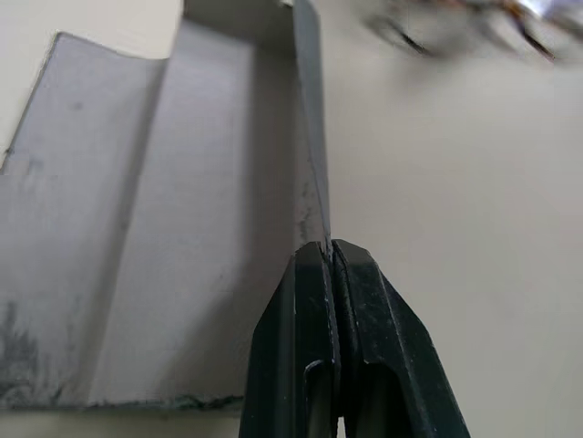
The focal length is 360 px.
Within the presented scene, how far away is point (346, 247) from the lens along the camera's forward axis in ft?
0.28

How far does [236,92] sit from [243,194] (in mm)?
53

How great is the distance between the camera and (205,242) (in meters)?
0.11

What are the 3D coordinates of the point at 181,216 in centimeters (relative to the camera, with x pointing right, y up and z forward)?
(-3.5, 0.1, 11.6)

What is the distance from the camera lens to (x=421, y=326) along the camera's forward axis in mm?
67

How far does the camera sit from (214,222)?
117 mm

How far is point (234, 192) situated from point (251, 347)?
0.07 metres

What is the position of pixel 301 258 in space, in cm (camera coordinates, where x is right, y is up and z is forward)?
(0.2, -0.8, 7.8)

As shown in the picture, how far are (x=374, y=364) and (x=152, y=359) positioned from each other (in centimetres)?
6.0

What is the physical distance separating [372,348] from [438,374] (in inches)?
0.46

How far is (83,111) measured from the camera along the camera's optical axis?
0.427 ft

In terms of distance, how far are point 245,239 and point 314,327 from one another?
0.180 ft

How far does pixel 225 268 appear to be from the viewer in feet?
0.35

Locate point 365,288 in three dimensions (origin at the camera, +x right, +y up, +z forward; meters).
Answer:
(0.014, -0.013, 0.069)

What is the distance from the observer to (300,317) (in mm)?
64

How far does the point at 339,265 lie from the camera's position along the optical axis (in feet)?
0.25

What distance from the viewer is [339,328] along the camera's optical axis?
67 mm

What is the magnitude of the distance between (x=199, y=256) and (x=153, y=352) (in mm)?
30
